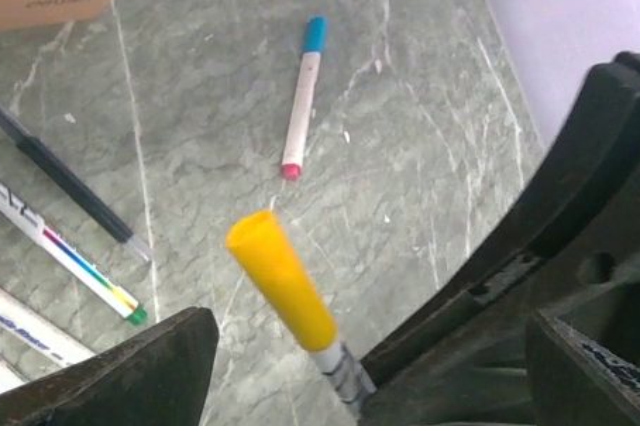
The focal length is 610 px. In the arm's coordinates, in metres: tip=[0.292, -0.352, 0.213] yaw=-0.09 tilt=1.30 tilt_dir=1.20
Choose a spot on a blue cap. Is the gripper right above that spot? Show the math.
Blue cap: at (315, 34)
Where the gripper would land: (343, 327)
Gap right in the picture ≈ 0.115 m, ignoring height (the point only appears left of the landing spot because of the viewpoint)
Gap up in the picture ≈ 0.239 m
Picture right, in the arm's axes = (cos(yaw), sin(yaw)) = (cos(-0.09), sin(-0.09)) = (0.996, -0.090)
Picture up, in the arm's axes = (-sin(yaw), cos(yaw)) = (0.090, 0.996)
Move = gap right × picture right + gap up × picture up = 0.115 × (0.996, -0.090) + 0.239 × (0.090, 0.996) = (0.136, 0.228) m
Goal = tip + move = (0.292, -0.352) + (0.136, 0.228) = (0.428, -0.124) m
Length of the move = √(0.136² + 0.228²) = 0.265 m
Lined up (within 0.02 m)? 0.265 ≥ 0.02, so no
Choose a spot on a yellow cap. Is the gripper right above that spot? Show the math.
Yellow cap: at (279, 280)
Where the gripper would land: (343, 327)
Gap right in the picture ≈ -0.025 m
Gap up in the picture ≈ 0.007 m
Picture right, in the arm's axes = (cos(yaw), sin(yaw)) = (cos(-0.09), sin(-0.09)) = (0.996, -0.090)
Picture up, in the arm's axes = (-sin(yaw), cos(yaw)) = (0.090, 0.996)
Move = gap right × picture right + gap up × picture up = -0.025 × (0.996, -0.090) + 0.007 × (0.090, 0.996) = (-0.024, 0.009) m
Goal = tip + move = (0.292, -0.352) + (-0.024, 0.009) = (0.268, -0.343) m
Length of the move = √((-0.024)² + 0.009²) = 0.026 m
Lined up (within 0.02 m)? 0.026 ≥ 0.02, so no
